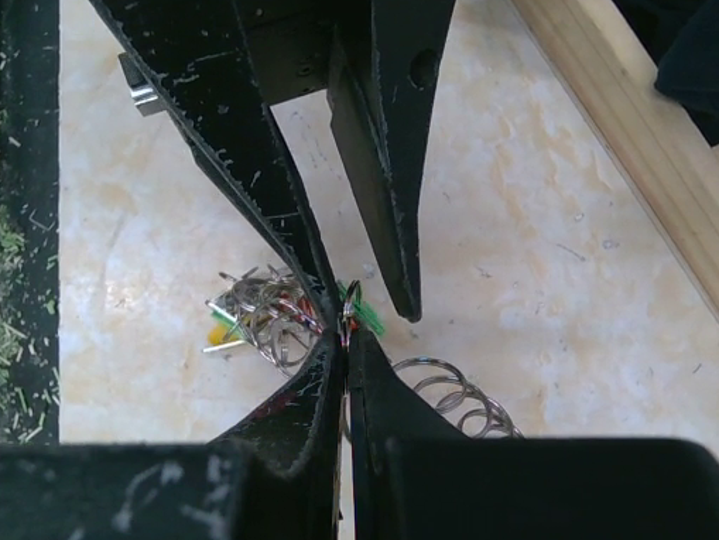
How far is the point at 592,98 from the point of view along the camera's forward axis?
0.32 metres

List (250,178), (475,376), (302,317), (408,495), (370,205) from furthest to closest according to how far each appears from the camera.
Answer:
1. (475,376)
2. (302,317)
3. (370,205)
4. (250,178)
5. (408,495)

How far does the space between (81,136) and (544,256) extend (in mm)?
266

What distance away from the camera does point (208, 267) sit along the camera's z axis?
29.8 centimetres

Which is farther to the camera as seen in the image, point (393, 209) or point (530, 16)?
point (530, 16)

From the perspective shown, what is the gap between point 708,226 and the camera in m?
0.29

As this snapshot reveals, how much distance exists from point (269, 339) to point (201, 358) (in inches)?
1.46

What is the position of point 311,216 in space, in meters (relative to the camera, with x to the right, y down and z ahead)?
(-0.012, -0.013, 0.140)

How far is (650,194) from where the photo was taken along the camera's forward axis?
0.32 metres

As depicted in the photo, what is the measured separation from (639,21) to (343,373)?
27.5 centimetres

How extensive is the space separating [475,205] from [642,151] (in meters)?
0.10

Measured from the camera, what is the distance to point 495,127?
1.064ft

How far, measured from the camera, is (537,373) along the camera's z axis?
314 mm

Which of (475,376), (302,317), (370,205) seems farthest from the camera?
(475,376)

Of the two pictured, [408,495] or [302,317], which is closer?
[408,495]

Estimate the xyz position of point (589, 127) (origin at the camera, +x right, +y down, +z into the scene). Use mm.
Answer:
(139, -86, 332)

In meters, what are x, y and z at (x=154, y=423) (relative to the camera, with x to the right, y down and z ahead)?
(-0.106, 0.079, 0.287)

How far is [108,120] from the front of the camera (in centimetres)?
29.8

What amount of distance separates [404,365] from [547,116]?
6.71 inches

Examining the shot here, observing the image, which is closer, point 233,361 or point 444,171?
point 233,361

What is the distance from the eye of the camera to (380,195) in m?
0.14

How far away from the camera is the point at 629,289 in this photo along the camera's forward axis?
0.33 metres
